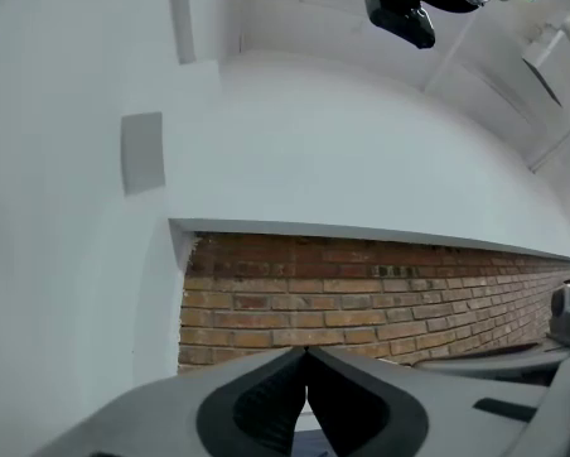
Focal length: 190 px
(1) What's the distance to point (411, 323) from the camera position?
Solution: The camera is 57.5 cm from point (411, 323).
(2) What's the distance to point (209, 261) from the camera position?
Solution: The camera is 64.4 cm from point (209, 261).
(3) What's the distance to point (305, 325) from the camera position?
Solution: The camera is 56.4 cm from point (305, 325).
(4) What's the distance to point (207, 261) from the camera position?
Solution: The camera is 64.4 cm from point (207, 261).
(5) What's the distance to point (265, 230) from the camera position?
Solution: The camera is 62.2 cm from point (265, 230).
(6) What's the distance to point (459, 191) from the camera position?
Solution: The camera is 74.3 cm from point (459, 191).
